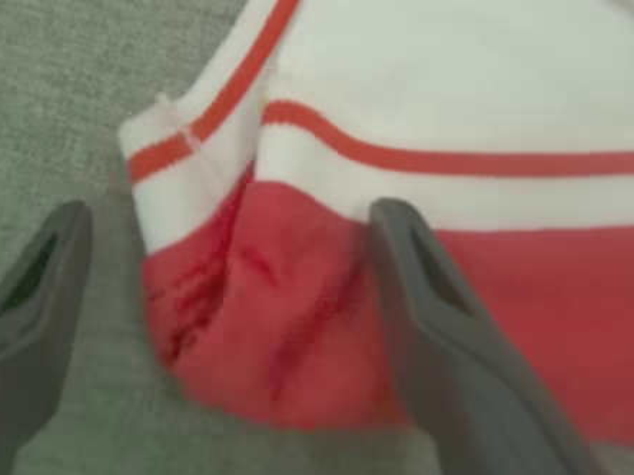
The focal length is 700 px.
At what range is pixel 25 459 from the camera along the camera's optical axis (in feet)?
0.294

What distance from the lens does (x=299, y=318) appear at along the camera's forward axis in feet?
0.335

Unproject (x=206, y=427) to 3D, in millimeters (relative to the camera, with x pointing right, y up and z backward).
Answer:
(-15, -27, -98)

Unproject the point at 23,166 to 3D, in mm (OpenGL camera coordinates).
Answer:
(-44, 11, -100)

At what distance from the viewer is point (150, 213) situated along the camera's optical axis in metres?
0.102

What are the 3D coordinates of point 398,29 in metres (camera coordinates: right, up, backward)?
(0.015, 0.039, -0.128)

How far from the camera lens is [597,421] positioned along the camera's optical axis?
0.381 ft

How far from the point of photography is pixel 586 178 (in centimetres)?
12.8

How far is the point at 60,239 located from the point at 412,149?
6.1 centimetres

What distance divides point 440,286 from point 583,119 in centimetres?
5.9

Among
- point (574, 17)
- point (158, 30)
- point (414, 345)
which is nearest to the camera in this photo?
point (414, 345)

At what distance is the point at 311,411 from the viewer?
0.100 m

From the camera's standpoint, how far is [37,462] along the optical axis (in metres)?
0.090

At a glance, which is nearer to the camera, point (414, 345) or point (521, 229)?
point (414, 345)

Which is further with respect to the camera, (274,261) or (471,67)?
(471,67)

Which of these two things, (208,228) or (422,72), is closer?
(208,228)

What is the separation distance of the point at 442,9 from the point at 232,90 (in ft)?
0.152

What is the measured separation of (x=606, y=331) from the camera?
0.395ft

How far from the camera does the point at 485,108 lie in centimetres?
12.8

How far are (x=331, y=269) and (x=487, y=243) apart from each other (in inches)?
1.09

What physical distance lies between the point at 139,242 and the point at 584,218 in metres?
0.075

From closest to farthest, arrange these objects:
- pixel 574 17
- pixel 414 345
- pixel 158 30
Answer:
1. pixel 414 345
2. pixel 158 30
3. pixel 574 17

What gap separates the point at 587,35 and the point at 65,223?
0.348 ft
